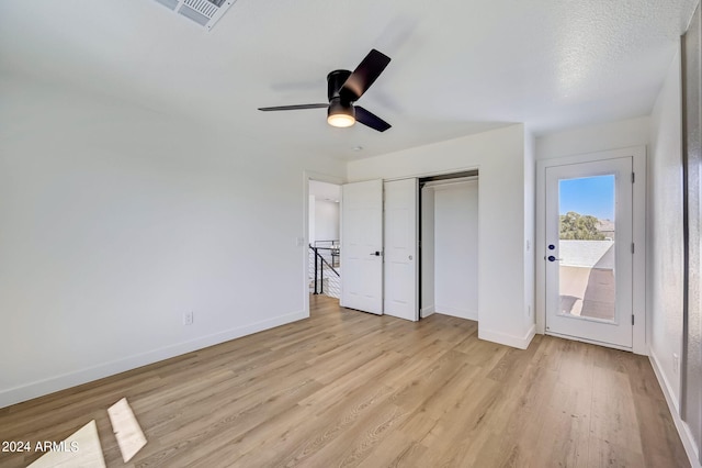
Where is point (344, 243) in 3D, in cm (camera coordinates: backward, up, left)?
(-493, -16, 10)

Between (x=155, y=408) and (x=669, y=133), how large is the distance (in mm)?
4422

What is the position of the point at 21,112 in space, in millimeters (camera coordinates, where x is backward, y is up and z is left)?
(-2244, 956, 2599)

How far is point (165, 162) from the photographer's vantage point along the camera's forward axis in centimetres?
297

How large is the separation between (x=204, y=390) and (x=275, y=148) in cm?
292

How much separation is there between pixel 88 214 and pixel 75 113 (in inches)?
34.4

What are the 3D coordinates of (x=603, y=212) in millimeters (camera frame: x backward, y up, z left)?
(-3236, 243, -2874)

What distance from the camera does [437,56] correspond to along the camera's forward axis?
199 cm

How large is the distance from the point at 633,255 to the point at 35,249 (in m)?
5.64

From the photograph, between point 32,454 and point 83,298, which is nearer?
point 32,454

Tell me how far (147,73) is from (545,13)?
2.74m

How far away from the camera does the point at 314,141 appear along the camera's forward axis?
12.5 ft

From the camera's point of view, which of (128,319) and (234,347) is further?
(234,347)

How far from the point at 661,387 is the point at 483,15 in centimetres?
319

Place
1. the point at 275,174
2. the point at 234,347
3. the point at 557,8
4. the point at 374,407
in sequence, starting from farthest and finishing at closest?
the point at 275,174, the point at 234,347, the point at 374,407, the point at 557,8

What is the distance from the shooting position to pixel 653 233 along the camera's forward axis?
9.27 feet

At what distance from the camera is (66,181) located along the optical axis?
7.96 feet

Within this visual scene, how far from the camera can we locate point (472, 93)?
2521 millimetres

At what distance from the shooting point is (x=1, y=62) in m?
2.03

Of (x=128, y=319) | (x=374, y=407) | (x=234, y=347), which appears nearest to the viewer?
(x=374, y=407)

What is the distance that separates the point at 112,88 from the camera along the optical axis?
7.93 ft

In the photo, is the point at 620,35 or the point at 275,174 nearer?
the point at 620,35

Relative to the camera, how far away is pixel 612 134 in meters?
3.19
